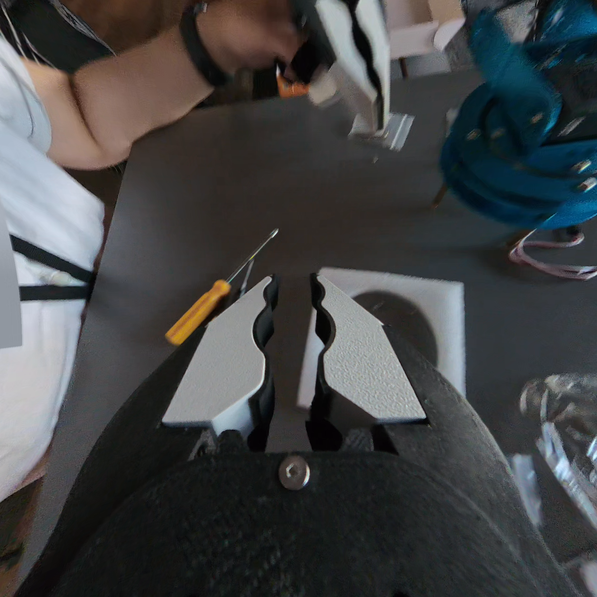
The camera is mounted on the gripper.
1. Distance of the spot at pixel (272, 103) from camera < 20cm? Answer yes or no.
no
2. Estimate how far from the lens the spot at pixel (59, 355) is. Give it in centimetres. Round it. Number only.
23
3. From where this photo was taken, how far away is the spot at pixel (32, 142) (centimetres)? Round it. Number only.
28
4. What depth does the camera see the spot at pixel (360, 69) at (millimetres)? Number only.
212
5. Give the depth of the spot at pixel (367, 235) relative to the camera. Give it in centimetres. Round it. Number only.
24
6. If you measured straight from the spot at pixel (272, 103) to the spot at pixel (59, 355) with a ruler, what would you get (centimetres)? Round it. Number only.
37
